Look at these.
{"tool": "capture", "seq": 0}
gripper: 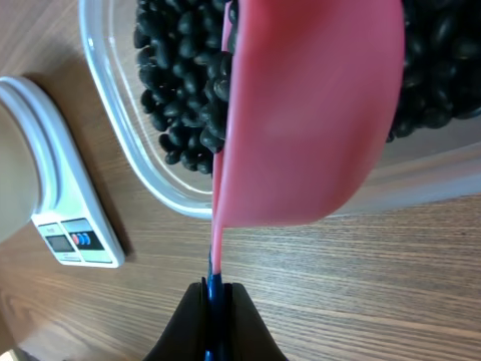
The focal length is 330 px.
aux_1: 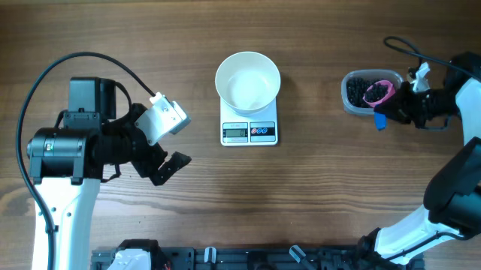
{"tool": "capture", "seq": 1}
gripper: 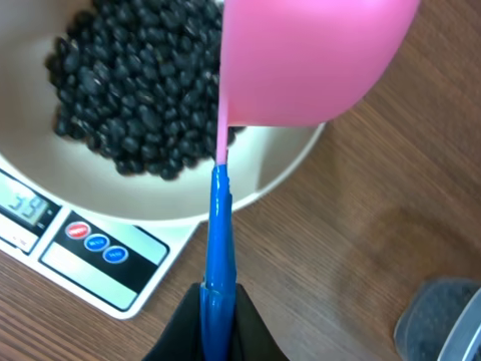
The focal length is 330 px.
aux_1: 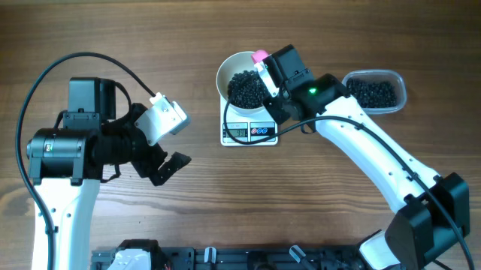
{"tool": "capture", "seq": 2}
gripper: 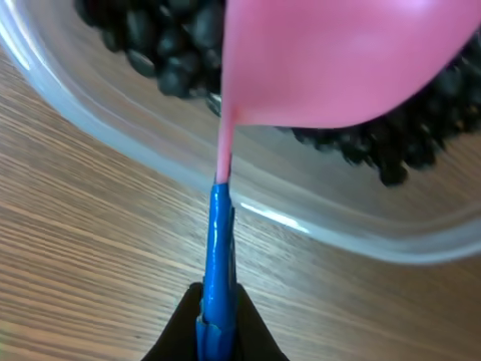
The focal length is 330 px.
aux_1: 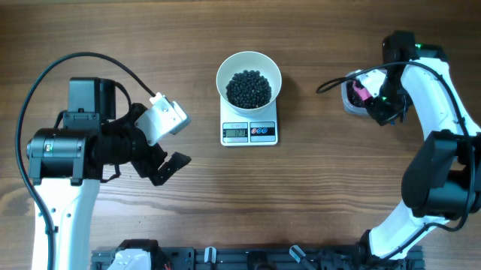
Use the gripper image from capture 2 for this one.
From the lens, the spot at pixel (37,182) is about 0.16 m away.
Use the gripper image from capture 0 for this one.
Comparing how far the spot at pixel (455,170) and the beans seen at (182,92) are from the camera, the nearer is the spot at pixel (455,170).
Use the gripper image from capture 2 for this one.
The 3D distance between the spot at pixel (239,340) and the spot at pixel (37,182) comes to 0.14 m.
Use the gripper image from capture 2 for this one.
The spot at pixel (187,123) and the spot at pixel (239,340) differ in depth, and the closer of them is the spot at pixel (239,340).
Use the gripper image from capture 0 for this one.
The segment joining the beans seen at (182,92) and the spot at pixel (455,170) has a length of 0.10 m.
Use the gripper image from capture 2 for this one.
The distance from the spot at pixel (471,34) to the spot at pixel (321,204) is 0.11 m.
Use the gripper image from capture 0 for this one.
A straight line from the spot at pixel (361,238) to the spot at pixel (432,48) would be 0.11 m long.
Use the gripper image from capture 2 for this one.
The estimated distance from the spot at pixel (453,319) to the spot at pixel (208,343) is 0.29 m.
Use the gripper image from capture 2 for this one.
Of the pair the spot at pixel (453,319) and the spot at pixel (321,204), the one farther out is the spot at pixel (453,319).
